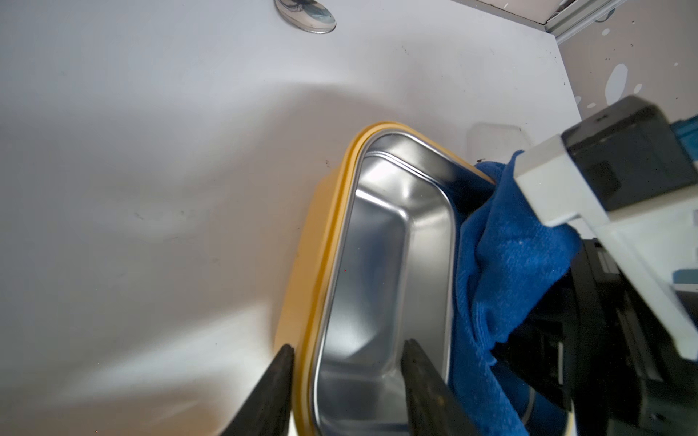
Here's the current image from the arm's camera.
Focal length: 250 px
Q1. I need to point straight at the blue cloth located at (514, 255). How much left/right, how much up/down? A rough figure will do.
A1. 8cm to the right, then 2cm up

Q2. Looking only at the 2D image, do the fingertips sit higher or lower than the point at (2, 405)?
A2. higher

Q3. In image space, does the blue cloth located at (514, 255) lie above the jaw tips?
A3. yes

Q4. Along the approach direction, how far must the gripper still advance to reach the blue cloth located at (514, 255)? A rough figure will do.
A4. 3cm

